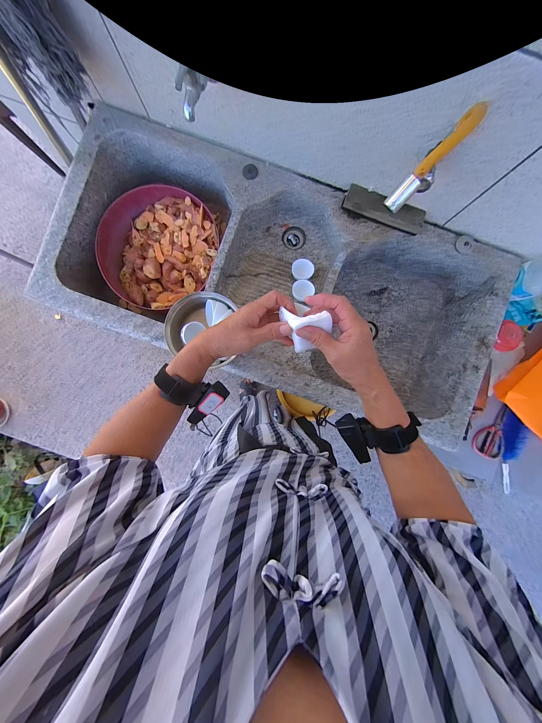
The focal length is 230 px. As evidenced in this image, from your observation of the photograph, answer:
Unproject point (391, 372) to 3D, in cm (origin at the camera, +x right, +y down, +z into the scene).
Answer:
(41.3, 3.7, 78.5)

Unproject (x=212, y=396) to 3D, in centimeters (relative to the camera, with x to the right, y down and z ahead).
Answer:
(-8.6, 5.2, 33.7)

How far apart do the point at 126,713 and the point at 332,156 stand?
780mm

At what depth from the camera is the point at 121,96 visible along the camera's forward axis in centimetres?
55.4

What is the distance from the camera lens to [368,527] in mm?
219

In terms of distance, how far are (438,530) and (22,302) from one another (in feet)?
6.780

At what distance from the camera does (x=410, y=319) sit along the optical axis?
30.82 inches

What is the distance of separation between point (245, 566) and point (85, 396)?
160.6 cm

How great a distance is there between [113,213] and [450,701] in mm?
977

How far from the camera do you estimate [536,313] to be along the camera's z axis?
640 mm

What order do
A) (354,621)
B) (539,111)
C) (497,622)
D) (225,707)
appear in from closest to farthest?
(225,707), (354,621), (497,622), (539,111)

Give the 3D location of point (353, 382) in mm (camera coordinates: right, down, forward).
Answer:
(109, 28, 302)

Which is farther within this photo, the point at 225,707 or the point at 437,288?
the point at 437,288

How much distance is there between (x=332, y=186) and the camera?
59.2 centimetres

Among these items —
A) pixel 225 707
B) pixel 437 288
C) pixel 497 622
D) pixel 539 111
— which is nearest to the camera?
pixel 225 707

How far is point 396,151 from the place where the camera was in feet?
1.541

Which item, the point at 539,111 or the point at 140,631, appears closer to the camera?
the point at 140,631

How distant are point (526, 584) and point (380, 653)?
2.086 metres

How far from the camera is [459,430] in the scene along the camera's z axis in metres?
0.581

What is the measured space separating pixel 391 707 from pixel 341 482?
0.248 m

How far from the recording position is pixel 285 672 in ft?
0.422

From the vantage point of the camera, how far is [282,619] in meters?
0.139
